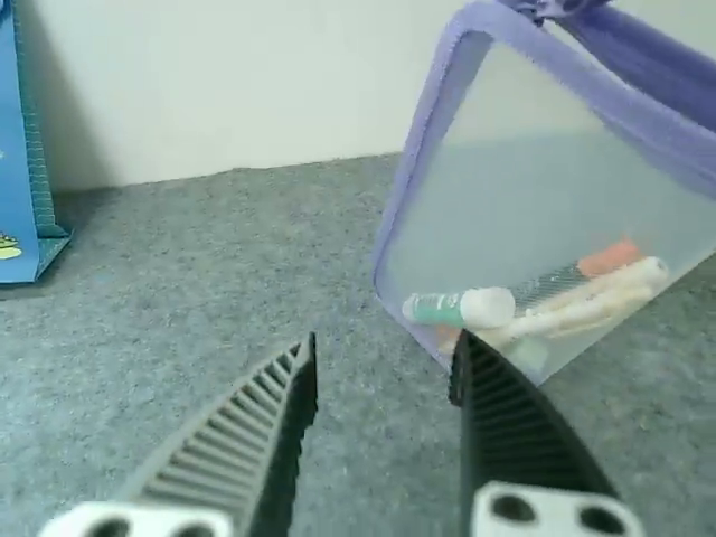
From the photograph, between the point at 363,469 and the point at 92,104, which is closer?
the point at 363,469

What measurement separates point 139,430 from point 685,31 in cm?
58.5

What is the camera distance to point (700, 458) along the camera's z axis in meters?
0.276

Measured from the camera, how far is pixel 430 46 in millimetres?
483

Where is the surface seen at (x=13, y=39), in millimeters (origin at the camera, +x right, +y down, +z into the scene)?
(-278, -185, 407)

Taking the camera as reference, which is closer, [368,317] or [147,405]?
[147,405]

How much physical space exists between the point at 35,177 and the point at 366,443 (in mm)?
350

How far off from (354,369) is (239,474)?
0.257m

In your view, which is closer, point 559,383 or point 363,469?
point 363,469

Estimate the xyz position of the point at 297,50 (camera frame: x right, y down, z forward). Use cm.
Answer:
(-5.6, -20.3, 47.4)

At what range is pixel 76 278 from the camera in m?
0.432

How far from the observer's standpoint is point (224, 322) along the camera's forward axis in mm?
379

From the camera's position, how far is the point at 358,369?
33.8 centimetres

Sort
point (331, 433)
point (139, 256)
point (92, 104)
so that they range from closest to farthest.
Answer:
point (331, 433) → point (139, 256) → point (92, 104)

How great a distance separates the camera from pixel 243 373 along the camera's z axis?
1.124 ft

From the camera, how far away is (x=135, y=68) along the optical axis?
0.469 metres

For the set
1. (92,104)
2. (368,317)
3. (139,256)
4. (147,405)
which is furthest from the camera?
(92,104)

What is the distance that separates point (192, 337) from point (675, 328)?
0.336m

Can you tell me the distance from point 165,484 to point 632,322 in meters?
0.347

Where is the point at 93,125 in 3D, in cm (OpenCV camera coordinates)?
(-25.8, -14.0, 49.8)

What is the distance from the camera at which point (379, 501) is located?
27.4cm

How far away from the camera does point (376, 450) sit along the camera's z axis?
11.63 inches

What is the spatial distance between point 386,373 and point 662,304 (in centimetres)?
20.3
